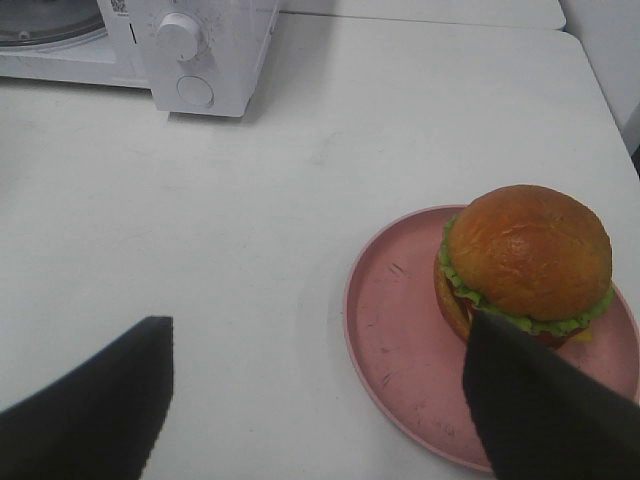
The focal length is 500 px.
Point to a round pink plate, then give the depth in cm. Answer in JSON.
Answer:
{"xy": [400, 330], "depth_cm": 37.9}

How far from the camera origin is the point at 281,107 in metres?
0.558

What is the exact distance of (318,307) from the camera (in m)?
0.397

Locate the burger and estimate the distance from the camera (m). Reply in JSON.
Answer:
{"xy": [525, 254], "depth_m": 0.301}

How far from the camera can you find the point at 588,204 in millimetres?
471

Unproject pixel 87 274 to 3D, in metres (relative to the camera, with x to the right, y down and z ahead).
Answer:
(-0.192, 0.045, 0.415)

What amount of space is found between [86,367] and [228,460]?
26.8 centimetres

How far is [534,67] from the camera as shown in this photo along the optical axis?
612 millimetres

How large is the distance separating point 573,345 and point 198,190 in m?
0.342

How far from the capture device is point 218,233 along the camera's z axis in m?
0.444

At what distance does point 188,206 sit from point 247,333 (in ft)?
0.475

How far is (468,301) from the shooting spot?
0.338 metres

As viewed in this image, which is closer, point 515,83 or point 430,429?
point 430,429

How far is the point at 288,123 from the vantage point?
21.31 inches

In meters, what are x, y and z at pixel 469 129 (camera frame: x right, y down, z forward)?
(0.160, -0.098, 0.538)

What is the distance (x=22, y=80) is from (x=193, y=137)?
229mm

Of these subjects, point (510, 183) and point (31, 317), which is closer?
point (31, 317)

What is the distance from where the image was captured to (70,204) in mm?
464
